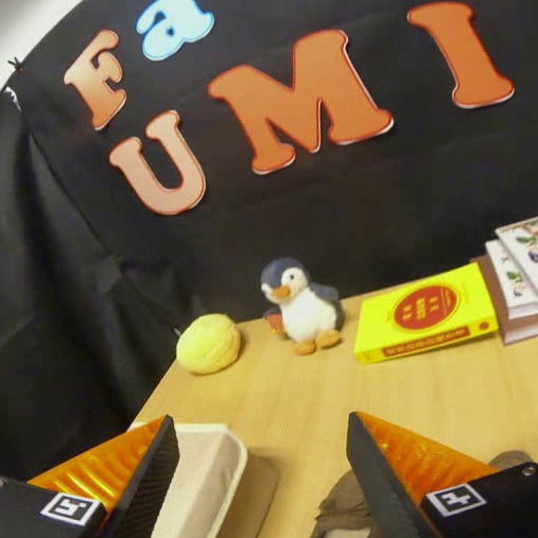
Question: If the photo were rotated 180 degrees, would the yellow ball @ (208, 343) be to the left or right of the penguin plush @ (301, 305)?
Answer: right

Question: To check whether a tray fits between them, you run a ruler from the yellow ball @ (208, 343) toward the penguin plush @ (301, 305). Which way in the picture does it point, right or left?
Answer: right

